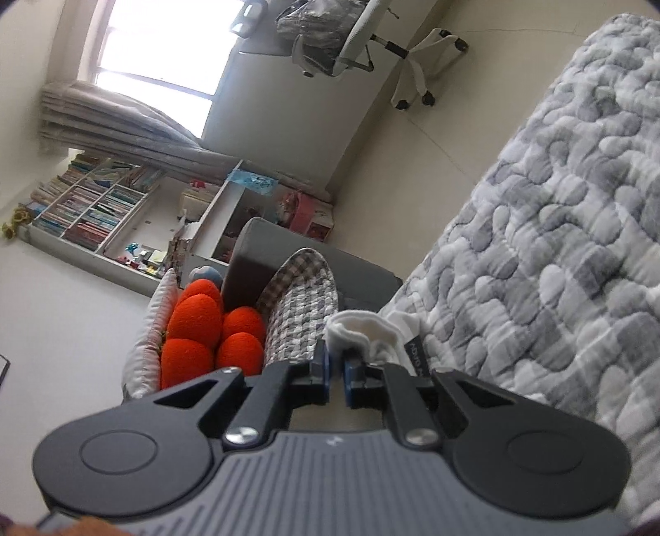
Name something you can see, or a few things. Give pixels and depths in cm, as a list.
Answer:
- bookshelf [91, 206]: 140.8 cm
- white office chair [350, 37]: 101.5 cm
- quilt [556, 247]: 10.0 cm
- checked pillow [301, 301]: 65.4 cm
- orange knotted cushion [198, 321]: 61.8 cm

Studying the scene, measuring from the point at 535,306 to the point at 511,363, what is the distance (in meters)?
0.025

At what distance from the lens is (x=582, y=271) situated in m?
0.086

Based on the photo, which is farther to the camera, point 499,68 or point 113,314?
point 113,314

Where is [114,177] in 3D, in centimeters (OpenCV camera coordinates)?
(-149.8, -66.0, 164.9)

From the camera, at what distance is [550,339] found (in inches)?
3.58

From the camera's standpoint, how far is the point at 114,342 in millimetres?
1124

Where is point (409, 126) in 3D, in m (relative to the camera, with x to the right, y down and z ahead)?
(0.381, -0.722, 1.354)

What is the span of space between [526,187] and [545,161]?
0.058 ft

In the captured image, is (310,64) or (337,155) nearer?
(310,64)

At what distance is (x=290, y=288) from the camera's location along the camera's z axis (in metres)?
0.708

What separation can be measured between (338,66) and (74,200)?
5.693 feet

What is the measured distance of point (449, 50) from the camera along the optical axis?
1.119 metres

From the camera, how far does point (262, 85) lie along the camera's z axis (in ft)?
5.707

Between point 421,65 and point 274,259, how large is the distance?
1.253 meters

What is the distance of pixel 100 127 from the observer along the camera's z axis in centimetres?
156.3

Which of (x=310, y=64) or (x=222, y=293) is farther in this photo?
(x=310, y=64)

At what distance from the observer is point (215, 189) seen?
6.322ft
